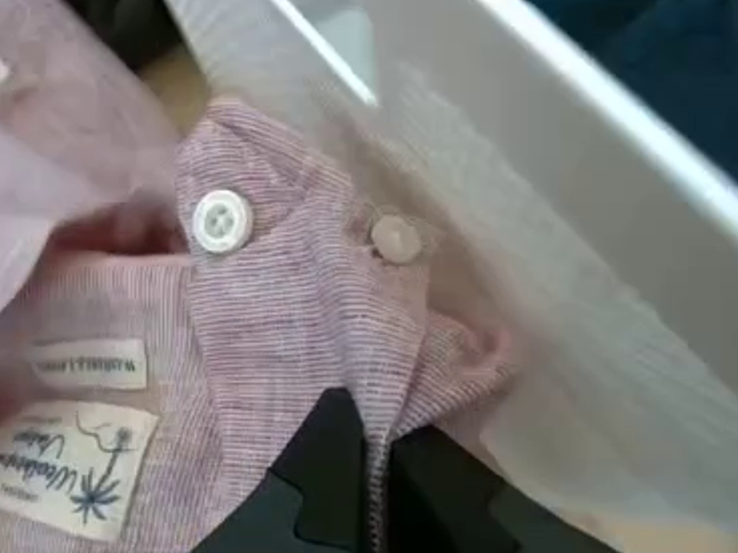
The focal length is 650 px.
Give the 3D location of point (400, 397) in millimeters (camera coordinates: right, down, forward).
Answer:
(4, 18, 96)

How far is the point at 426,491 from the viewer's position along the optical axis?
73 millimetres

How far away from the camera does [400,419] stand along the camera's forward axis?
3.64 inches

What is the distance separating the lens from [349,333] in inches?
4.20

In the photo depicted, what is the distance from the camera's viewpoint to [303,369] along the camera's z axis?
0.388 feet

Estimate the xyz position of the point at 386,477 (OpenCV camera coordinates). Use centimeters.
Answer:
(0.2, 2.7, 8.8)

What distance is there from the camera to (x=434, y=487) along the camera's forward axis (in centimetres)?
7.3

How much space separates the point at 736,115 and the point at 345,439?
0.817ft

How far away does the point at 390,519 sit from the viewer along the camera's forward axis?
0.09m

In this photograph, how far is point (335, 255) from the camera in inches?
4.62

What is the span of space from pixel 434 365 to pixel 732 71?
0.771 feet

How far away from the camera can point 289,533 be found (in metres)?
0.06

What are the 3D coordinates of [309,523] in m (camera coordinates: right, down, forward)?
(-0.006, 0.025, 0.063)

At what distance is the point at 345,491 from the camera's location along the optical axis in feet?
0.23
